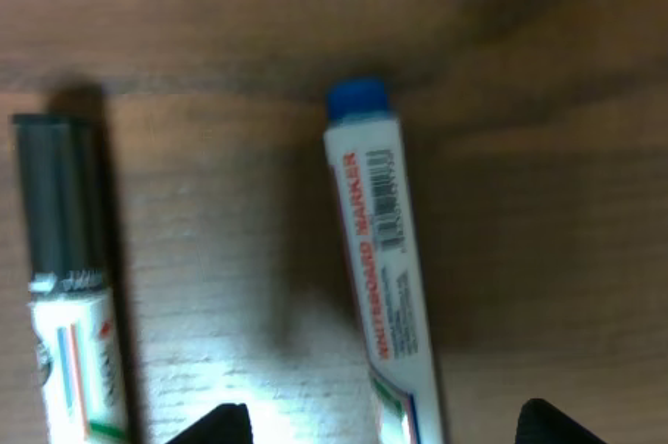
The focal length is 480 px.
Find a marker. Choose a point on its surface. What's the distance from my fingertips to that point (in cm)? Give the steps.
Where the fingertips would meet: at (378, 437), depth ≈ 9.5 cm
Marker: at (362, 134), depth ≈ 9.8 cm
Ahead = object depth - fingertip depth = 9.8 - 9.5 = 0.3 cm
Right of the fingertips ≈ -0.3 cm
Down from the fingertips ≈ -6.1 cm
Distance = √(ahead² + right² + down²) = √(0.3² + (-0.3)² + (-6.1)²) = 6.1 cm
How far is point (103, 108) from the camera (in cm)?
10.7
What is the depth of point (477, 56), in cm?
11.0
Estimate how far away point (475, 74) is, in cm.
11.1
